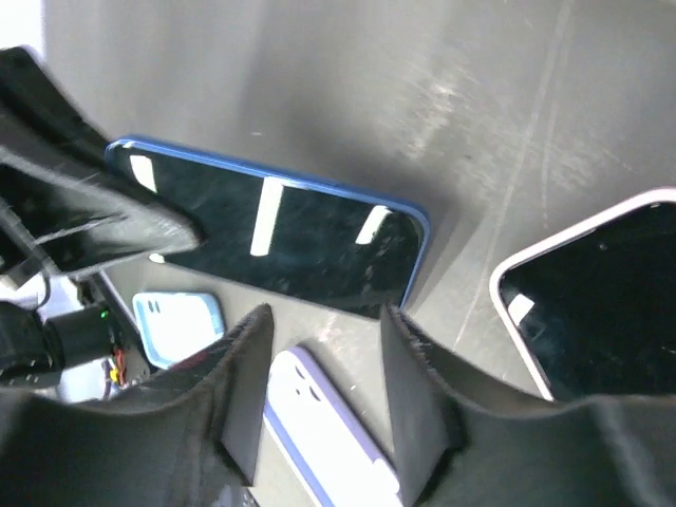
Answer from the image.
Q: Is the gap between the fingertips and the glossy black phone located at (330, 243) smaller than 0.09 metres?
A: Yes.
